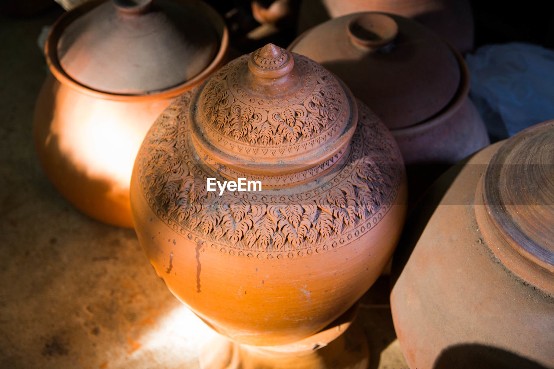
| breadth of the orange clay pottery at pixel (277, 221) (cm) | 38.2 |
| the pot lid at pixel (387, 63) major axis length (cm) | 25.8 |
| measured distance the orange clay pottery at pixel (277, 221) to the pot lid at pixel (387, 63) (cm) | 38.3 |
| proximity winner the orange clay pottery at pixel (277, 221) vs the pot lid at pixel (387, 63) | orange clay pottery |
